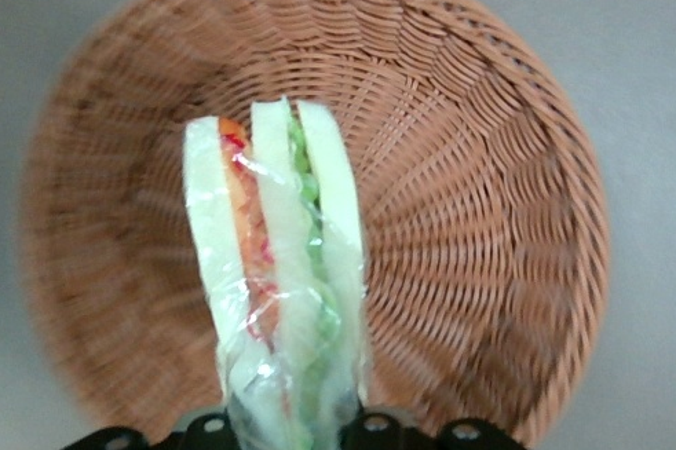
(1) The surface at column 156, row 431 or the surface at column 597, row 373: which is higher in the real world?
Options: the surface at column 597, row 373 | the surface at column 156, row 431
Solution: the surface at column 156, row 431
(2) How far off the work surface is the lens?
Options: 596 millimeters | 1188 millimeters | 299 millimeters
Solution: 299 millimeters
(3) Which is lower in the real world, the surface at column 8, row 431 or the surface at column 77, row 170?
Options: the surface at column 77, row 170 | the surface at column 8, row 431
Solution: the surface at column 8, row 431
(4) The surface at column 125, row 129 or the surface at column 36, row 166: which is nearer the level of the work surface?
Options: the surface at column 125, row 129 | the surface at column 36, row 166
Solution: the surface at column 125, row 129
